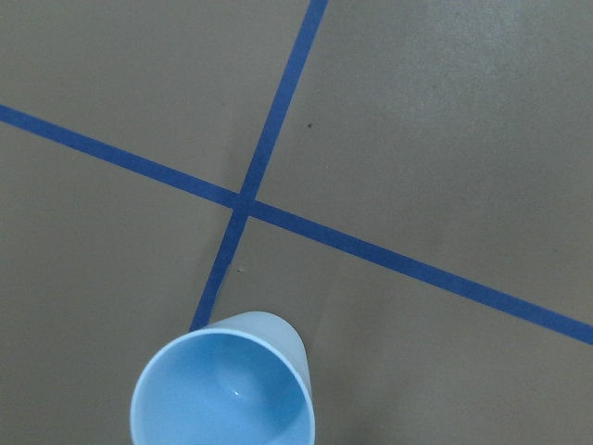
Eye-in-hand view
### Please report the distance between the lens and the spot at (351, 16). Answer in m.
About 0.246 m

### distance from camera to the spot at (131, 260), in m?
About 0.264 m

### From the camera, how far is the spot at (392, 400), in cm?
About 24.9 cm

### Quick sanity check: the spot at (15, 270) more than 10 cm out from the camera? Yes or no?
Yes

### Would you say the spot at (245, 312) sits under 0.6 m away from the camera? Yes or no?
Yes

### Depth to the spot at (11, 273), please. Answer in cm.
About 27.3 cm

